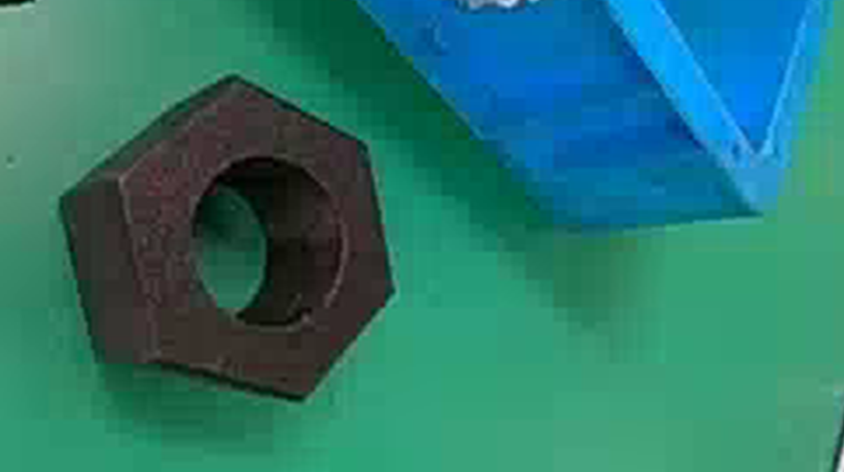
the nut span across: 9 cm
nearer of the blue bin and the nut: the nut
